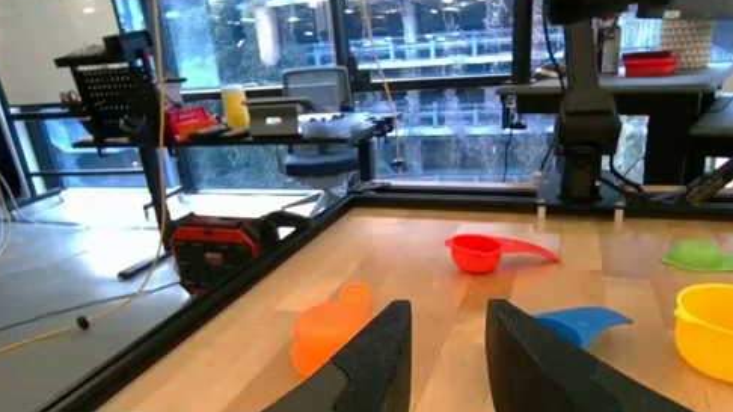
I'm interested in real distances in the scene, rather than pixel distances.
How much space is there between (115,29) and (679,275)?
12.975ft

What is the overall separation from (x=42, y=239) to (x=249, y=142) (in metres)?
2.286

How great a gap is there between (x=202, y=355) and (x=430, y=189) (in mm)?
506

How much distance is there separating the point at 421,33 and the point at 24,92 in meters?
2.960

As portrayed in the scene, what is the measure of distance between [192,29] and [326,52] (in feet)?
3.396

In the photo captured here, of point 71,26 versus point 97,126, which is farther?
point 71,26

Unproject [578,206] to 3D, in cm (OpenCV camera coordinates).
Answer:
(31.1, 0.0, 69.5)

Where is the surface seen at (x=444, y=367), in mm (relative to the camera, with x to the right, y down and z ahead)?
(64, 133, 391)

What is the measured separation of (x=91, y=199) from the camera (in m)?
4.210

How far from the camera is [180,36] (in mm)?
3771

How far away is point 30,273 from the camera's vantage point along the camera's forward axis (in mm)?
2947

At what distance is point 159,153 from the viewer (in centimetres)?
254.4

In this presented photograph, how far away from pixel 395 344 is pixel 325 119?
2.208 metres

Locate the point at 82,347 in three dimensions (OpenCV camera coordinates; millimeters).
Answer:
(-1183, 595, 2082)

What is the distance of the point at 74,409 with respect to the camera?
38.3cm

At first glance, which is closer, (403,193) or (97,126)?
(403,193)

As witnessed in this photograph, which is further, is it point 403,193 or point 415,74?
point 415,74

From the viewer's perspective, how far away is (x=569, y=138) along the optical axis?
2.231ft

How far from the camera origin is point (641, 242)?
590 mm

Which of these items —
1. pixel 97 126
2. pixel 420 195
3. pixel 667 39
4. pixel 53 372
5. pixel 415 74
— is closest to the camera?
pixel 420 195

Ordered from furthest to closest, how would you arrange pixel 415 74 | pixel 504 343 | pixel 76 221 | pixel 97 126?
pixel 76 221 > pixel 415 74 > pixel 97 126 > pixel 504 343

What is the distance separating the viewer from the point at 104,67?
2257mm

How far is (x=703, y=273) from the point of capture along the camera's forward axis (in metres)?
0.496
